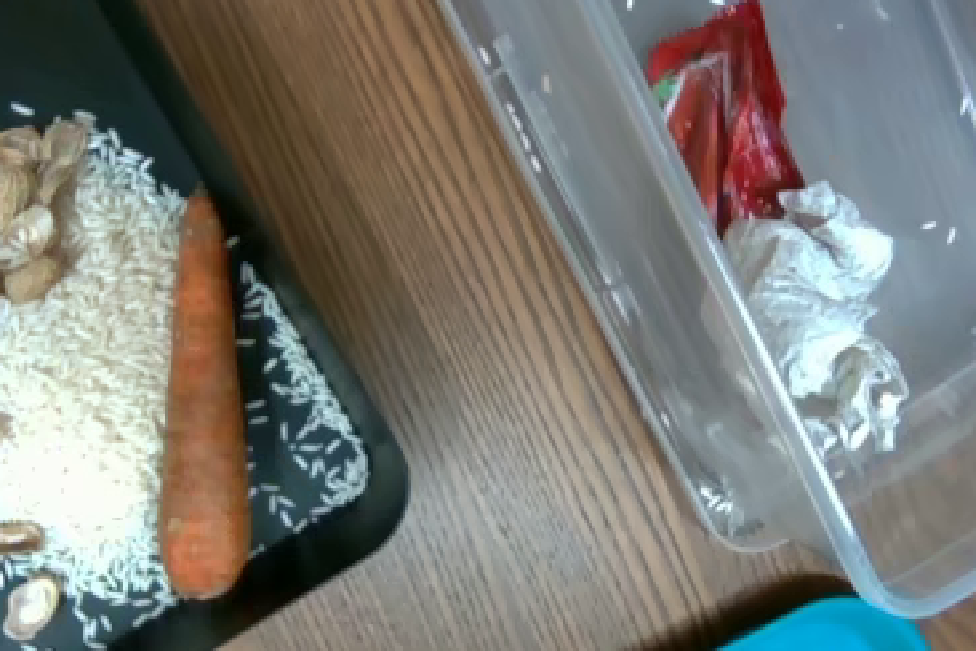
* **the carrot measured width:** 0.8 in.
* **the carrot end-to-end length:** 4.9 in.
